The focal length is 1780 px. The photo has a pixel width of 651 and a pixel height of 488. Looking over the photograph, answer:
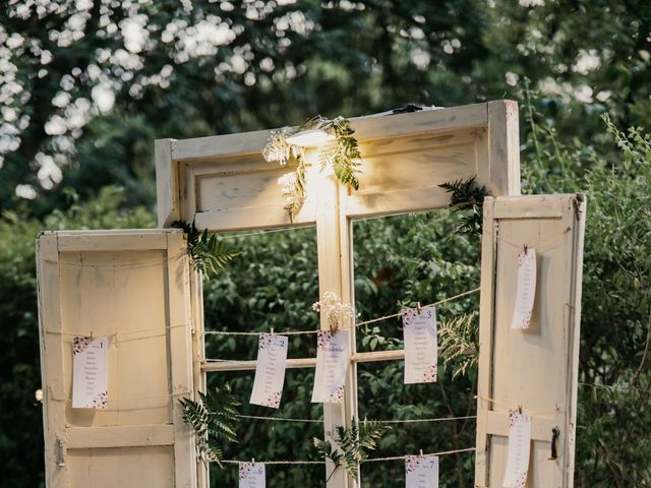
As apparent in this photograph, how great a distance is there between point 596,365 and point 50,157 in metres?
6.89

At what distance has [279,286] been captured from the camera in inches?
323

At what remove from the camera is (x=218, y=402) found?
6019 mm

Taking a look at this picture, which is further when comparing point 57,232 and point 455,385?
point 455,385

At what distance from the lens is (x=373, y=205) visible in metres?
5.70

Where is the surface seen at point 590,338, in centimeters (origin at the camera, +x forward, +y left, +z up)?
(723, -107, -38)

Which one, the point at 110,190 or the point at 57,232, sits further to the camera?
the point at 110,190

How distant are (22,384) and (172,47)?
3.19 m

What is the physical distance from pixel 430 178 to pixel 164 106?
24.3 ft

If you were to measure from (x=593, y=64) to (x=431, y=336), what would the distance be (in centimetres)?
663

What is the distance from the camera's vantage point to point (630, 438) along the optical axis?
7088 millimetres

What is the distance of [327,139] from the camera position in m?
5.75

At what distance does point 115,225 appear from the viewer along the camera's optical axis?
968 cm

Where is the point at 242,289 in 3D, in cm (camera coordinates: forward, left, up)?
(848, 39, -22)

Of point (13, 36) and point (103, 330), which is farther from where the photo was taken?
point (13, 36)

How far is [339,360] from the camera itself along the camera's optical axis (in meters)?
5.70

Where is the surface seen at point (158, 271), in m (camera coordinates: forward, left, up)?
(6.14, 0.58, -0.10)

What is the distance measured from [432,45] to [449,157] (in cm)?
711

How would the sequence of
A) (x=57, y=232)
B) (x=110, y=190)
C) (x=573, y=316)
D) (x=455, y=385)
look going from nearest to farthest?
(x=573, y=316) → (x=57, y=232) → (x=455, y=385) → (x=110, y=190)

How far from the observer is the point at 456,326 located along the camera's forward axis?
5.74 metres

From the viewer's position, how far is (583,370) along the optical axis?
24.0ft

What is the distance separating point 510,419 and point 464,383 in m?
2.41

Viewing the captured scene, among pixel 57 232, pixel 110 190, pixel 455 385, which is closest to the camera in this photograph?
pixel 57 232
